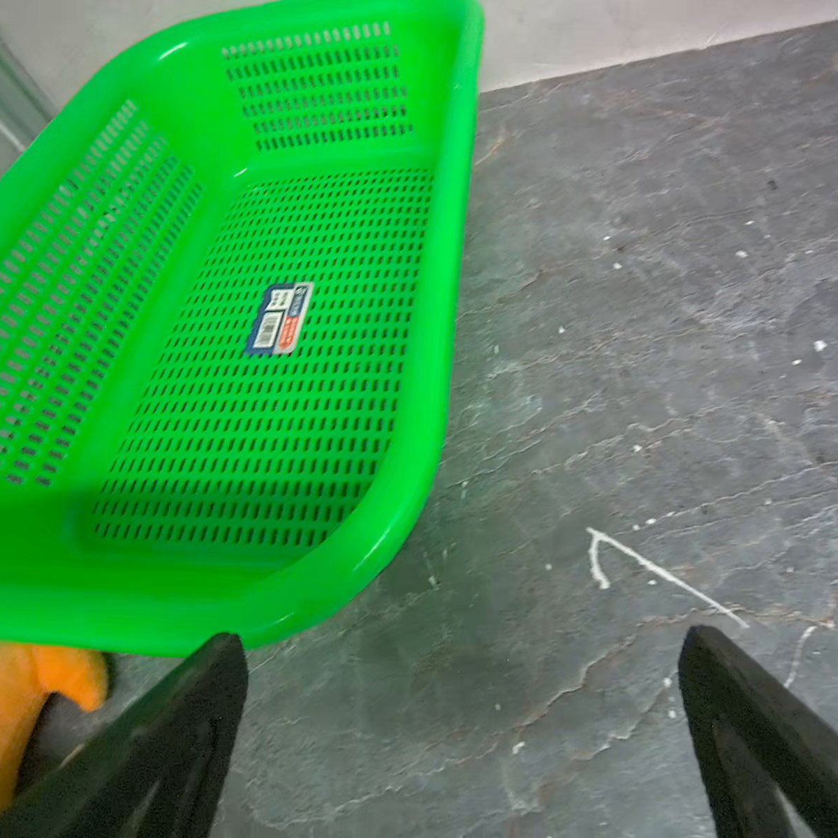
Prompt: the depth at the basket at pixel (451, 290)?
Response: Close to 17.6 cm.

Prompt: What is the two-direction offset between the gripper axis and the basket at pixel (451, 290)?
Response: You'd move 0.4 cm left and 4.3 cm up.

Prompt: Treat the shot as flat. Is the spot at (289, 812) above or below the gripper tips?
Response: The spot at (289, 812) appears below the gripper tips in the shot.

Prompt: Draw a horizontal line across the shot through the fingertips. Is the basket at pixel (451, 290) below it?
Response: No.

